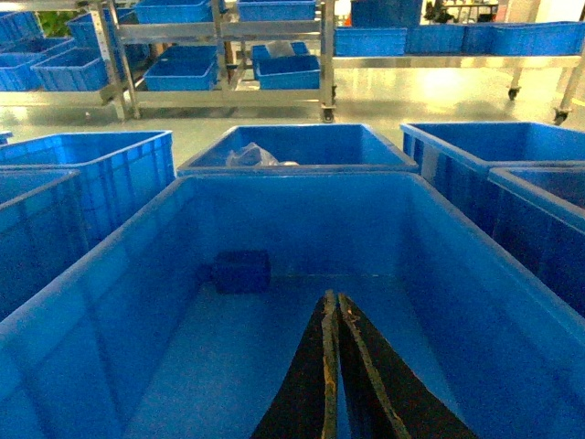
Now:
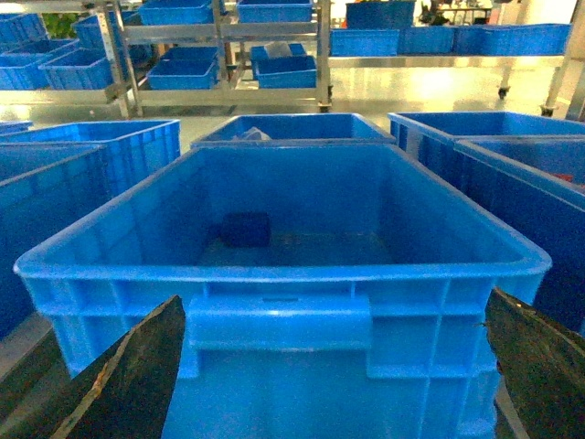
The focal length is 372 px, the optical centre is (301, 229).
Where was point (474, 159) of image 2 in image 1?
[516, 196]
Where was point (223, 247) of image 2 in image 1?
[215, 293]
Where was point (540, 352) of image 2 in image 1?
out of view
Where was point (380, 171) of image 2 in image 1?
[400, 205]
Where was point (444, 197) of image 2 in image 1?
[503, 274]
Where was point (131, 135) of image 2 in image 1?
[113, 155]
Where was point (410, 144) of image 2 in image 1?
[428, 163]
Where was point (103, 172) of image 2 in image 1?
[76, 203]
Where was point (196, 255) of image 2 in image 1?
[182, 309]
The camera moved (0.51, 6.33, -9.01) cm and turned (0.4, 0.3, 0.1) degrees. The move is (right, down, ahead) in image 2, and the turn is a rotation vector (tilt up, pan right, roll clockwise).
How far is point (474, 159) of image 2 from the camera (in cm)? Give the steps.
Match in image 1: (516, 196)
Lens distortion: small
Corrected for the turn = (516, 196) rotated by (-0.4, -0.3, -0.1) degrees = (513, 198)
Shift in x = 513 − 474 = 39 px
Pixels from centre = 513 − 301 = 212 px
Depth = (focal length × move right − pixels from centre × move ahead) / shift = (372 × 0.51 − 212 × (-9.01)) / 39 = (189.72 − (-1910.12)) / 39 = 2099.84 / 39 = 53.8 cm
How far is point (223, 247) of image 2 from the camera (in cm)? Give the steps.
Match in image 1: (215, 293)
Lens distortion: small
Corrected for the turn = (215, 293) rotated by (-0.4, -0.3, -0.1) degrees = (213, 296)
Shift in y = 296 − 247 = 49 px
Pixels from centre = 296 − 229 = 67 px
Depth = (focal length × move down − pixels from centre × move ahead) / shift = (372 × 6.33 − 67 × (-9.01)) / 49 = (2354.76 − (-603.67)) / 49 = 2958.43 / 49 = 60.4 cm
